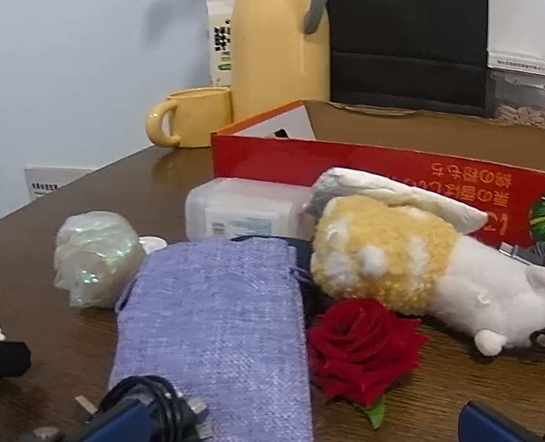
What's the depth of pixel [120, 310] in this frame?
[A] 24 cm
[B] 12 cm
[A]
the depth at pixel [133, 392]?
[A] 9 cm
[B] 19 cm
[B]
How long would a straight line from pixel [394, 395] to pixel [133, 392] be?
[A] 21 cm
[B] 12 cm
[B]
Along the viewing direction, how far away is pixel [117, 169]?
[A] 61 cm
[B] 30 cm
[A]
